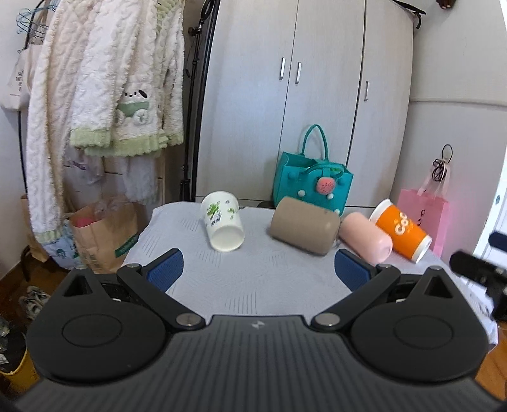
1. how wide the beige matte cylindrical bottle at (309, 226) is, in cm? Return JSON.
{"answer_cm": 7.4}
2. How far away from the viewer does the white cup sit, in cm? Return JSON.
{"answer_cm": 36.5}
3. Camera-to-brown paper bag at (104, 242) range, in cm? Return JSON.
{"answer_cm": 79.2}
4. Planning a pinch grasp: is the white cup narrower than the 7 centimeters finger gap? Return JSON.
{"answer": true}
